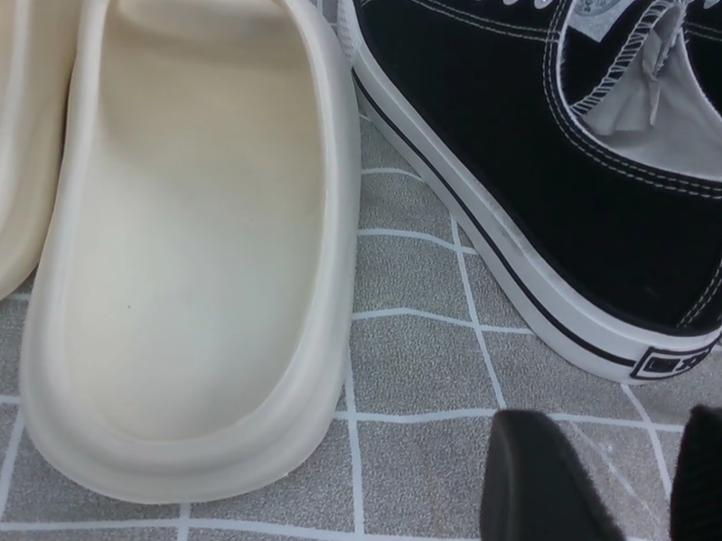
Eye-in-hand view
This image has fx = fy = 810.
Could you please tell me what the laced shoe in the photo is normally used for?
It is normally worn on the foot to protect it while walking.
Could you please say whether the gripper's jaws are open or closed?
They are open.
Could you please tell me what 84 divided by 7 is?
It is 12.
How far apart, point to point, are the point at x=625, y=46 and the black sneaker at x=559, y=163, in cm? Just the number.
4.4
How far is the point at x=475, y=338 located from the point at x=430, y=408, in cm? Just the number.
4.0
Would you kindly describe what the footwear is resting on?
The footwear is resting on a grey surface with a grid of white lines.
Is the point at x=625, y=46 less than 15 centimetres away from where the picture was taken?
No.
